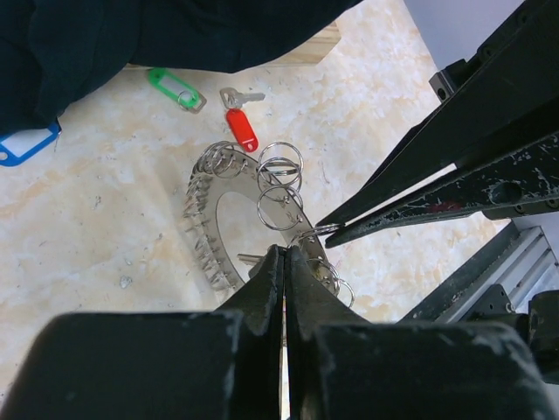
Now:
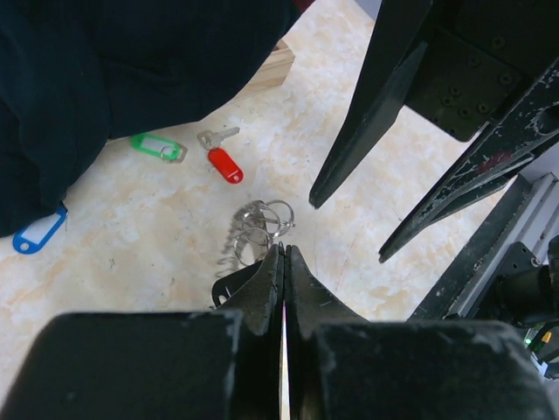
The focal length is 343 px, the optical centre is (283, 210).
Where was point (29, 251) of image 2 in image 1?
[6, 163]
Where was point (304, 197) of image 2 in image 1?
[313, 186]
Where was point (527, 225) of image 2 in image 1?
[508, 270]
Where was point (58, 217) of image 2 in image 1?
[49, 134]
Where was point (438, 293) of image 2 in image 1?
[414, 315]
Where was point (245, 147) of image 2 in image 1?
[266, 117]
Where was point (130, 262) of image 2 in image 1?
[118, 205]
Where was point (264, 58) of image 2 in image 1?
[323, 25]
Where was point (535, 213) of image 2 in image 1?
[518, 260]
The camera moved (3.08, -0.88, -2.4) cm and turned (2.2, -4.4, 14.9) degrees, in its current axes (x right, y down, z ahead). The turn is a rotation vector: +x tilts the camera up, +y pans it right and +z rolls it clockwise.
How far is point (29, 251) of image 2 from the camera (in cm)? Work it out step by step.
In image 1: (6, 163)
Lens distortion: small
Without the rotation = (6, 163) rotated by (-2.2, 4.4, -14.9) degrees = (46, 244)
Parallax in x = 46 - 29 = 17 px
Pixels from centre = 46 - 283 = -237 px
Depth = (focal length * move right - pixels from centre * move ahead) / parallax = (343 * 3.08 - (-237) * (-2.4)) / 17 = (1056.44 - 568.8) / 17 = 487.64 / 17 = 28.7 cm
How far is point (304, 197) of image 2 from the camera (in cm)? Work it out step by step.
In image 1: (313, 186)
Lens distortion: small
Without the rotation = (313, 186) rotated by (-2.2, 4.4, -14.9) degrees = (334, 189)
Parallax in x = 334 - 304 = 30 px
Pixels from centre = 334 - 283 = 51 px
Depth = (focal length * move right - pixels from centre * move ahead) / parallax = (343 * 3.08 - 51 * (-2.4)) / 30 = (1056.44 - (-122.4)) / 30 = 1178.84 / 30 = 39.3 cm
